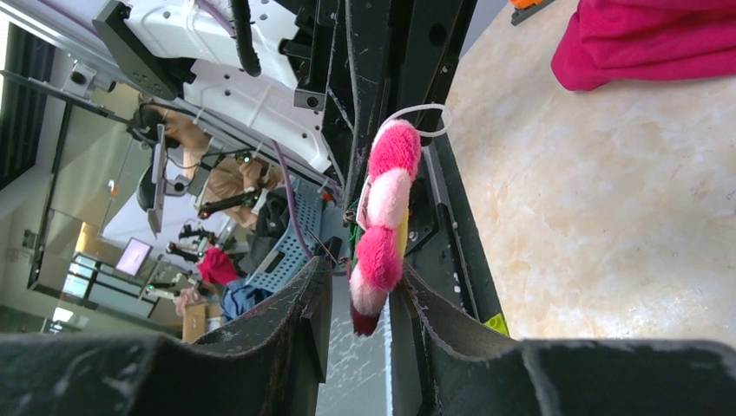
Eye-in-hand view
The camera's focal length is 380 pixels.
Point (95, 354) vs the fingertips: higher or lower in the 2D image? lower
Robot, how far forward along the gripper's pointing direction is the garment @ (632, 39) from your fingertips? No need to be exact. 23 cm
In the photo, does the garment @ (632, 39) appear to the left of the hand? no
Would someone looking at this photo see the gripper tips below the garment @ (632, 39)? yes
